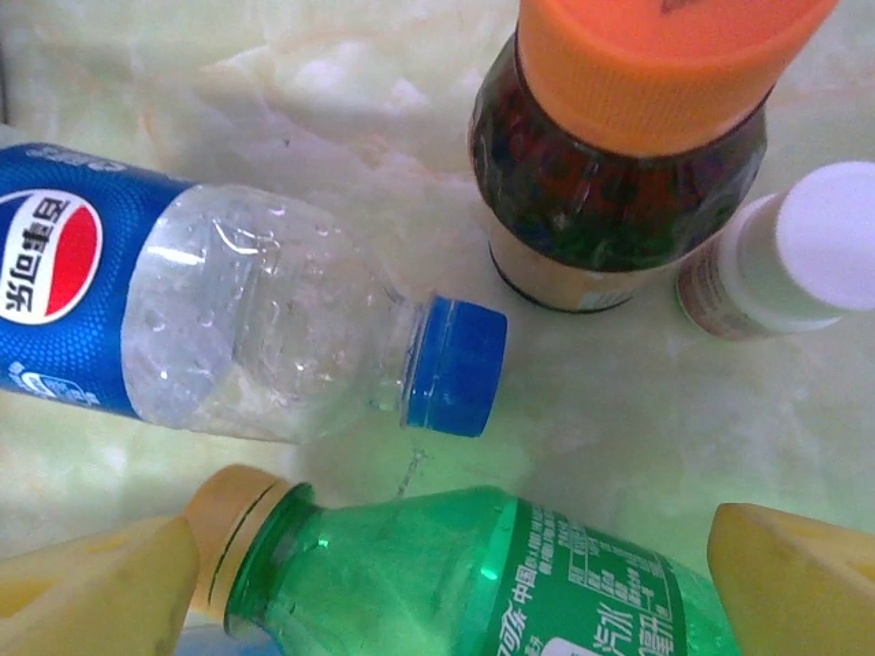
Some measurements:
Which is farther from the gripper's fingertips, the Pepsi bottle at (205,321) or the green bottle at (479,581)?
(1) the green bottle
(2) the Pepsi bottle
=> (2)
Judging by the photo, is the brown orange-capped vial at (629,151) left of the gripper fingertips or right of them?
(1) right
(2) left
=> (1)
From where the camera sits, is the brown orange-capped vial at (629,151) closer or farther than the small white-capped bottle at (786,267)?
(1) farther
(2) closer
=> (2)
Could you check whether the small white-capped bottle at (786,267) is right or left of the gripper in this image?
(1) left
(2) right
=> (2)
